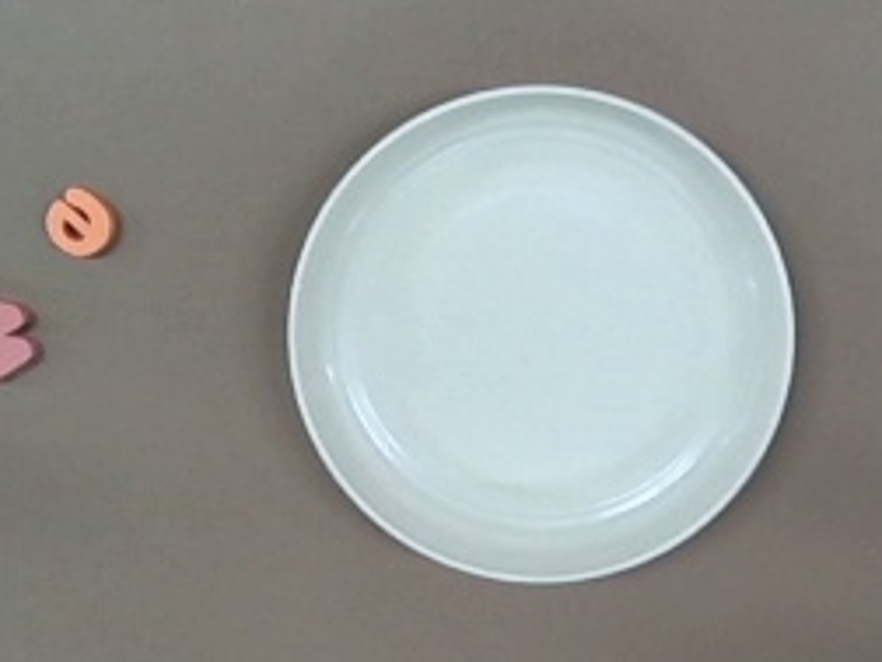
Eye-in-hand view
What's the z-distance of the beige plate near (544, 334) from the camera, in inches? Close to 21.7 in.
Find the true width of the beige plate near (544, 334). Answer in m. Maybe 0.200 m.
